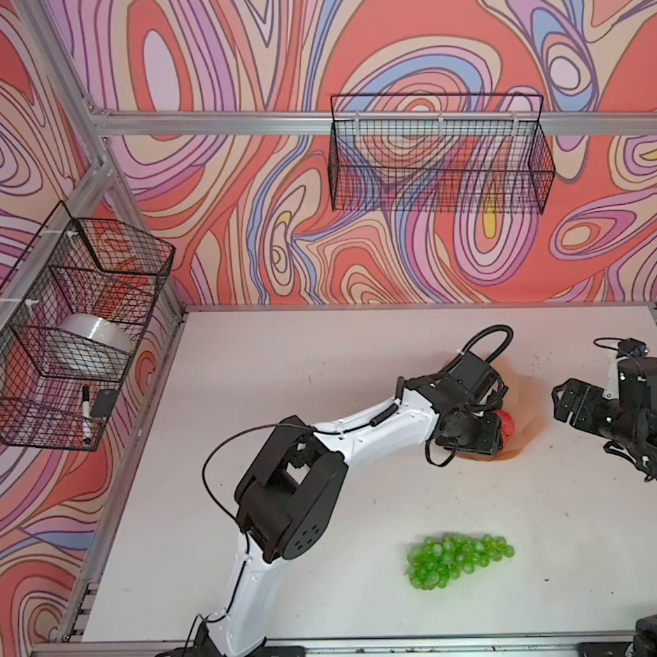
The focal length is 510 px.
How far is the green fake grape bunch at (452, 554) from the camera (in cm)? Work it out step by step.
Edges: (408, 575), (495, 534)
True span ≈ 15.7 cm
Apparent span = √((495 - 408)² + (575 - 534)²) = 96 px
Depth = focal length · true span / apparent span = 510 · 15.7 / 96 = 83.4 cm
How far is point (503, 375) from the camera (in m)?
1.059
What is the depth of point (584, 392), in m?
0.736
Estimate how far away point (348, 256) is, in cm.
117.2
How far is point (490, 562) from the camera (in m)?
0.847
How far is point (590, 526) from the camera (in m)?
0.895
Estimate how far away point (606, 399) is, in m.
0.735
